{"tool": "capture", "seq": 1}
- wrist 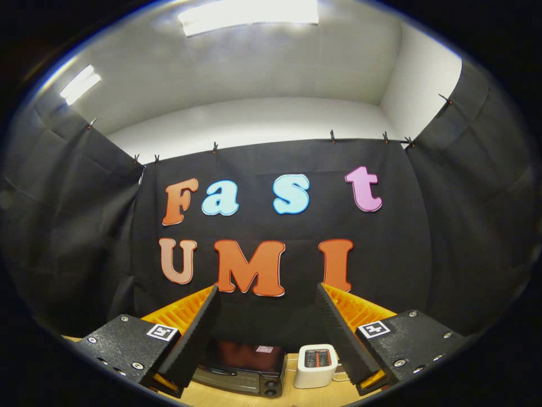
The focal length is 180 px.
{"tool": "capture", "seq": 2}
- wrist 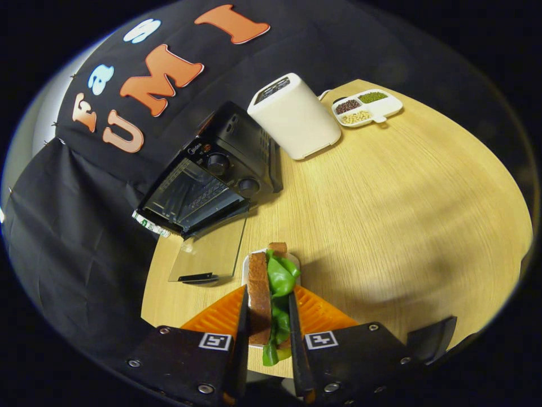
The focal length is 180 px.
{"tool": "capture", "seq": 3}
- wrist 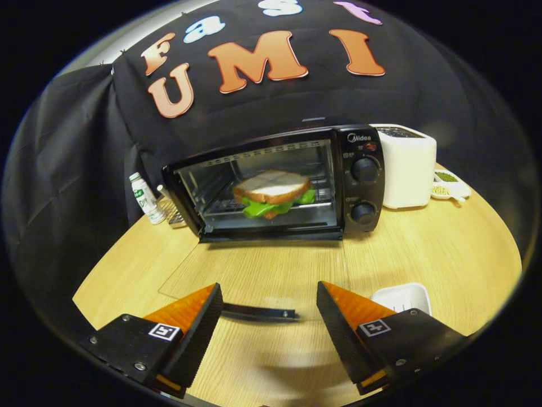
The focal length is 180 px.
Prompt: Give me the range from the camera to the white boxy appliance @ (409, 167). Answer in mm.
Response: Looks like 247 millimetres.

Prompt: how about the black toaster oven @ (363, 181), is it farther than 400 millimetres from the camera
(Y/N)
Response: N

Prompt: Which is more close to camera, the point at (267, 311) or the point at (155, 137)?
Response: The point at (267, 311) is nearer the lens.

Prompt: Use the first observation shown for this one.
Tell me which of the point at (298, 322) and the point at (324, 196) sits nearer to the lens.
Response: The point at (298, 322).

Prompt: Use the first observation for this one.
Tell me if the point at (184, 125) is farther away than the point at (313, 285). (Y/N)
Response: Y

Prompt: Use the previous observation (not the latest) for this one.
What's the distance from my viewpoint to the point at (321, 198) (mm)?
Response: 287 millimetres from the camera.

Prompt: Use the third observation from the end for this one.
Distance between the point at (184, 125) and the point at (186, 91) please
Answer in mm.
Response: It comes to 591 millimetres.

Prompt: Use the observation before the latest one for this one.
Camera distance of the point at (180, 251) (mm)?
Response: 504 millimetres from the camera.

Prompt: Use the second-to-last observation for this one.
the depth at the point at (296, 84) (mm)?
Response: The point at (296, 84) sits about 239 millimetres away.

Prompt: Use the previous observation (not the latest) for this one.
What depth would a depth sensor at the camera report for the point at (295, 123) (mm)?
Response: Depth: 286 millimetres.

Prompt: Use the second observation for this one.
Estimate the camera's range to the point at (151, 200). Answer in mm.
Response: Close to 394 millimetres.

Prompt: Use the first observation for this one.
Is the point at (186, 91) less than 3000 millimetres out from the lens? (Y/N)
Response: Y

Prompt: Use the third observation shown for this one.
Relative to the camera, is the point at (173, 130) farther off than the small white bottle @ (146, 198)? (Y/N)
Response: Y

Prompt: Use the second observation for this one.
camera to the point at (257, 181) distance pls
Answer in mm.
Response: Approximately 313 millimetres.

